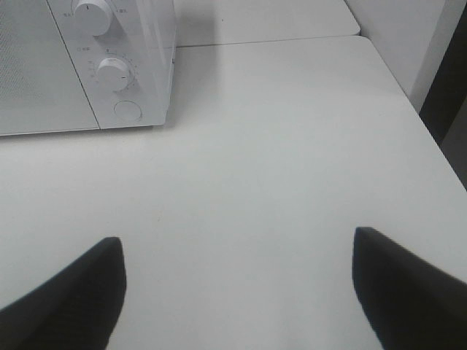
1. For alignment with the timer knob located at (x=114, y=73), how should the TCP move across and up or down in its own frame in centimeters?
13.9 cm to the left / 2.1 cm up
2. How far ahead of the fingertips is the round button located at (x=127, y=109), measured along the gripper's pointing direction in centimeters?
39.8 cm
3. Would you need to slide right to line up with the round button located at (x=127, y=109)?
No
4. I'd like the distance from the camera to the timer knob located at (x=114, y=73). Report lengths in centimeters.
43.7 cm
